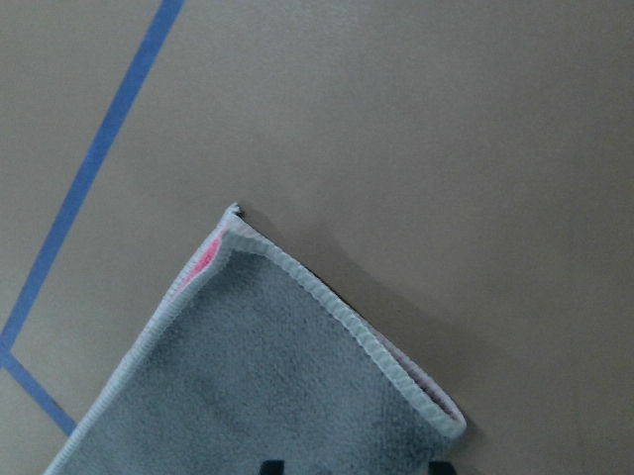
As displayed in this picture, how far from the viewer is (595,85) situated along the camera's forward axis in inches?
5.75

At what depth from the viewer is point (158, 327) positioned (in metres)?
0.201

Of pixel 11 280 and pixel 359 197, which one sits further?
pixel 11 280

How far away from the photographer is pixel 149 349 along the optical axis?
0.206 metres

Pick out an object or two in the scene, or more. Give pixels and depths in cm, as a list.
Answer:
- towel [278,397]: 18.8 cm

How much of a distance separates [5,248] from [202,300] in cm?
12.8

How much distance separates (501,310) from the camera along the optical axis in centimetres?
16.1

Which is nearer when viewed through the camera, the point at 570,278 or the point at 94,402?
the point at 570,278

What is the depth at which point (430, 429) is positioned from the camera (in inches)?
6.60

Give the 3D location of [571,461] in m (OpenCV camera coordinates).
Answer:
(0.088, 0.079, 0.158)

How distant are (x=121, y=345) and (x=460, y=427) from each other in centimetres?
15.7

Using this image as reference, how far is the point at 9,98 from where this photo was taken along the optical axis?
0.231 meters

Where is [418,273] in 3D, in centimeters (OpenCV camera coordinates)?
(3.8, 1.4, 17.0)

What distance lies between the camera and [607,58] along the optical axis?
144mm

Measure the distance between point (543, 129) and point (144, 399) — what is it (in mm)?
199

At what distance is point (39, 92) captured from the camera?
22.3cm

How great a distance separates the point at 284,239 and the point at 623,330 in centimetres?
12.3
